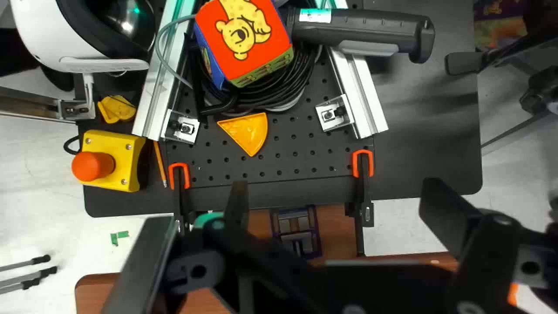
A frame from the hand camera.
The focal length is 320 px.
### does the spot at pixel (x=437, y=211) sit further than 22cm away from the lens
No.

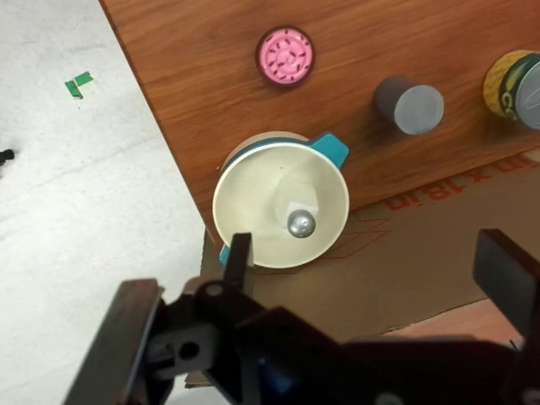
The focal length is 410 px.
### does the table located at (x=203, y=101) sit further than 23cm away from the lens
Yes.

